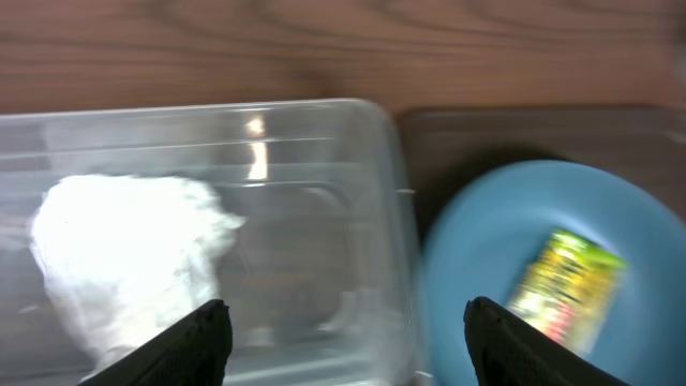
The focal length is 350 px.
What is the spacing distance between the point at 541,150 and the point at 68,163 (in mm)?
360

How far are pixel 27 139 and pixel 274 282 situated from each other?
197 mm

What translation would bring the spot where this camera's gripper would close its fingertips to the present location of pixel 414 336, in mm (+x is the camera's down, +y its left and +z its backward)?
(48, -40, -104)

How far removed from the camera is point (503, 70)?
1.023 feet

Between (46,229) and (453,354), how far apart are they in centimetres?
27.5

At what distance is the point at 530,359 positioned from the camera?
2.51 inches

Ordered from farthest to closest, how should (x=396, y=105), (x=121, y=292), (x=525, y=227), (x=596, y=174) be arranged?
(x=396, y=105) > (x=525, y=227) > (x=596, y=174) > (x=121, y=292)

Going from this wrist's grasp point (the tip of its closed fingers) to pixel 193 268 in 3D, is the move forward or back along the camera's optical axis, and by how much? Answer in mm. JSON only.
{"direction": "forward", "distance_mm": 116}

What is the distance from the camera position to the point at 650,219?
232 millimetres

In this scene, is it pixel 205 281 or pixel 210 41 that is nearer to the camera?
pixel 205 281

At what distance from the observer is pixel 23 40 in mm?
276

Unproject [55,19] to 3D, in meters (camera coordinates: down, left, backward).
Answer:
(-0.143, 0.239, -0.284)

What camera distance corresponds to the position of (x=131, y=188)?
0.710 feet

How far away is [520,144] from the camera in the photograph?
0.952 ft

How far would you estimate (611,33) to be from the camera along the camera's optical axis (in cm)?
33.6

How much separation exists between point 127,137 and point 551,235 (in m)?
0.32

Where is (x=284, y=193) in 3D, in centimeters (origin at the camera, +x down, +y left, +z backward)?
(0.0, 4.4, -25.2)

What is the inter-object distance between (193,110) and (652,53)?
42.3 centimetres

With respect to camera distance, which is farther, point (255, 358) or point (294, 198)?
point (294, 198)

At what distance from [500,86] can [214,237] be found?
26.6 centimetres

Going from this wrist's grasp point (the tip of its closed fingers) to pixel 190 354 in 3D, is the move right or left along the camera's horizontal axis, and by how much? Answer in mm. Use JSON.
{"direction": "left", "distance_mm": 31}

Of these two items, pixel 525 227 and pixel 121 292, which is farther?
pixel 525 227

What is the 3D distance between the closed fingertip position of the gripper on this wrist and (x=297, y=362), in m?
0.15

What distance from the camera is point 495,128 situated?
29.1 cm

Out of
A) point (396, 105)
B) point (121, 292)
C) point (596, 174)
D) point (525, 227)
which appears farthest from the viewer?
point (396, 105)

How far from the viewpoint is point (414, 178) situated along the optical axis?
0.893 feet

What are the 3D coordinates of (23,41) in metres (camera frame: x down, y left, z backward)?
(-0.121, 0.257, -0.275)
